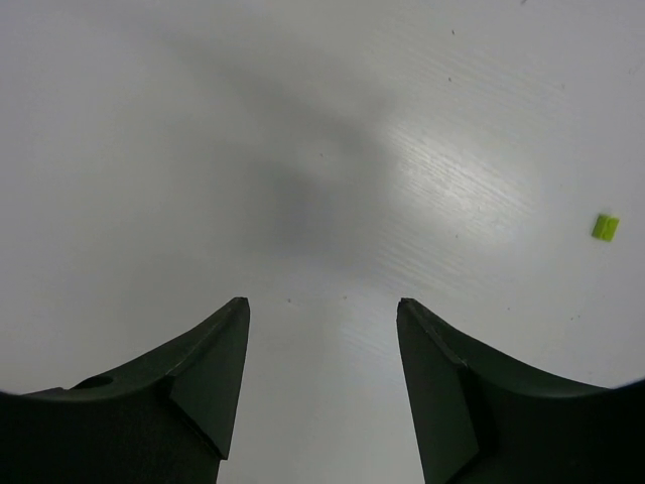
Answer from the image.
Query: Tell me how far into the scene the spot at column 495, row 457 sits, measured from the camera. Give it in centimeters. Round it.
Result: The spot at column 495, row 457 sits about 7 cm away.
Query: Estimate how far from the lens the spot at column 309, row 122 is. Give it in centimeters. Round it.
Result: Roughly 26 cm.
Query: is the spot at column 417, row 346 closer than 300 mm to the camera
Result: Yes
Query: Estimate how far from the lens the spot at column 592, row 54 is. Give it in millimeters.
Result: About 236 mm from the camera.
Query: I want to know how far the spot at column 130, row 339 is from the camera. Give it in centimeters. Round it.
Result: About 31 cm.
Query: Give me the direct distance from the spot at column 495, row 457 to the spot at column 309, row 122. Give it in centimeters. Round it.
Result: About 23 cm apart.
